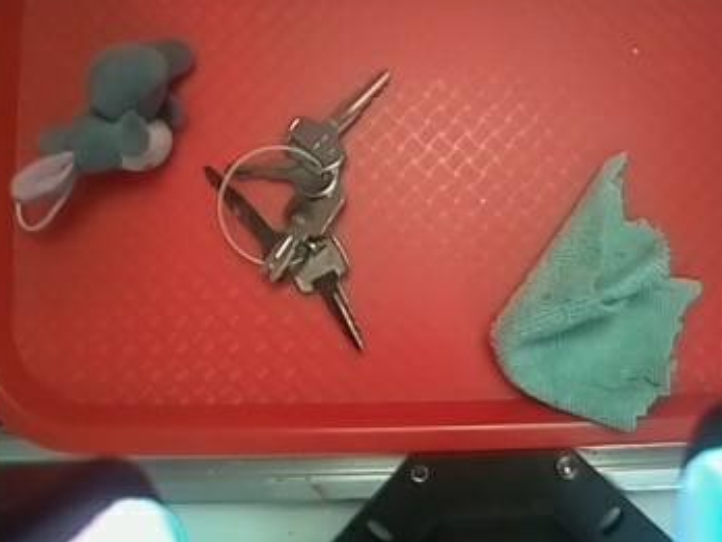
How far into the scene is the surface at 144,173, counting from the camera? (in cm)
30.0 centimeters

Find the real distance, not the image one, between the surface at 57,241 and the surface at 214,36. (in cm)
11.1 centimeters

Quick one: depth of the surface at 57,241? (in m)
0.302 meters

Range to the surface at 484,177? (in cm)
28.7 centimeters

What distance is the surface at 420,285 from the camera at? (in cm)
28.5 centimeters

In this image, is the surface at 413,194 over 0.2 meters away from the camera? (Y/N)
Y

